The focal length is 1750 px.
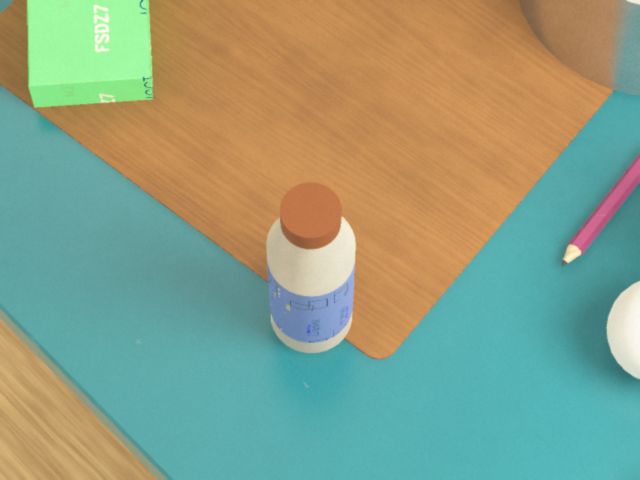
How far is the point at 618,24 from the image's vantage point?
3.162 feet

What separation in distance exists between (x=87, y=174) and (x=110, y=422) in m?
0.149

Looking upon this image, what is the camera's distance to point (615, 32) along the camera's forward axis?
38.26 inches

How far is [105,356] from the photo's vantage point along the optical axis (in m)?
0.956

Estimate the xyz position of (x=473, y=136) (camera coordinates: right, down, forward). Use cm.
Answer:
(8.9, -6.0, 101.3)

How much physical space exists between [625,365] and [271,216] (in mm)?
215

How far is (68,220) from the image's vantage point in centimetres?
99.1

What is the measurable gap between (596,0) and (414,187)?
0.146 m

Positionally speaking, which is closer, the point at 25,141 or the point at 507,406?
the point at 507,406

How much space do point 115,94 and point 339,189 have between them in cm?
14.2

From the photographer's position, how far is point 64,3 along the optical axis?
1.020 meters

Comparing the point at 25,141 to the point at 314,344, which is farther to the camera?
the point at 25,141

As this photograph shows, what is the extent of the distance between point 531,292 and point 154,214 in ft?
0.710

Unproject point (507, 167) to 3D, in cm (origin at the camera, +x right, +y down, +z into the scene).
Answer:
(10.7, -4.2, 100.4)

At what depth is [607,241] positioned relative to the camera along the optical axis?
986 mm

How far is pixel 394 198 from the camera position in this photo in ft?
3.266

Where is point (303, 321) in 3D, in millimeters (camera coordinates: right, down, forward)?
(-9, 43, 916)

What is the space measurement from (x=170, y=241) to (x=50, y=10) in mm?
156

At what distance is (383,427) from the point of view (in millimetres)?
939

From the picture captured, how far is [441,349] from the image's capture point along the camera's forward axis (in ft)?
3.144
